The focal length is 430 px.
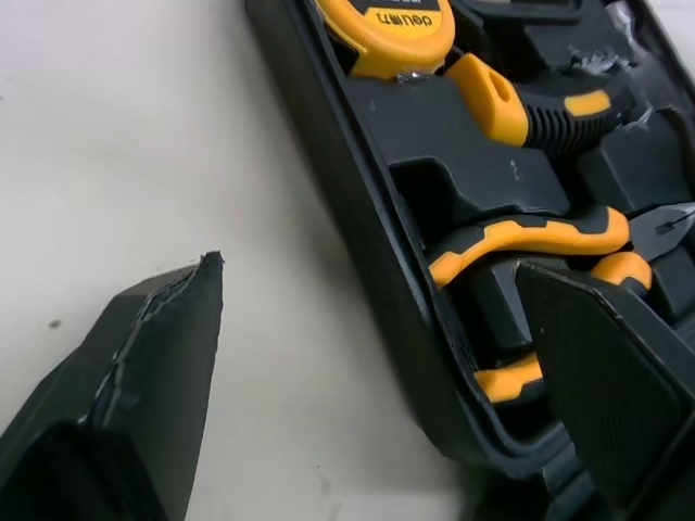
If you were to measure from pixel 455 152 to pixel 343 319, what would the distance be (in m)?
0.060

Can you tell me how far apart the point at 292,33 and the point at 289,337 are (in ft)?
0.273

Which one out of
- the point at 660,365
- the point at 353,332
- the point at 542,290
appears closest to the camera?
the point at 660,365

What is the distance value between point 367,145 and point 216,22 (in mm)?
71

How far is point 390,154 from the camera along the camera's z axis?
0.117 meters

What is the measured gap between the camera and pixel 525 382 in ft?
0.352

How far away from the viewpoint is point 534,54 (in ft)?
0.556

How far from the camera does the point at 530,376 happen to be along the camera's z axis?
0.353 ft

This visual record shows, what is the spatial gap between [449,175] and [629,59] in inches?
5.63

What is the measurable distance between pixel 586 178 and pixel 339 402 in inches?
5.08

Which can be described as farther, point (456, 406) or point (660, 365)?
point (456, 406)

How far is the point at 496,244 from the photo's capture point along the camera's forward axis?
0.118 m

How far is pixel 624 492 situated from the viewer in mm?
65

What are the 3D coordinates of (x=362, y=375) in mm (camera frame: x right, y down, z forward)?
(4, 31, 114)

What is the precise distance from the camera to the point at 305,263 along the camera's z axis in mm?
118

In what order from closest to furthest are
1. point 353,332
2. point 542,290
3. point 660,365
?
point 660,365 < point 542,290 < point 353,332

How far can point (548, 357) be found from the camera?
0.086 metres

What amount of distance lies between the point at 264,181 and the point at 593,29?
174mm

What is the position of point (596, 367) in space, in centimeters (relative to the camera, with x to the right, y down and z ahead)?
(4.2, 1.8, 7.1)

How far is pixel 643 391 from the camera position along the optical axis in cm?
6.1

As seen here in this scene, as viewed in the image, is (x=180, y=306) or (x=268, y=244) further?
(x=268, y=244)

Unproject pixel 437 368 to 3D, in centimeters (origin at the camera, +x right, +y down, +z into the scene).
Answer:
(2.2, 2.7, 10.5)
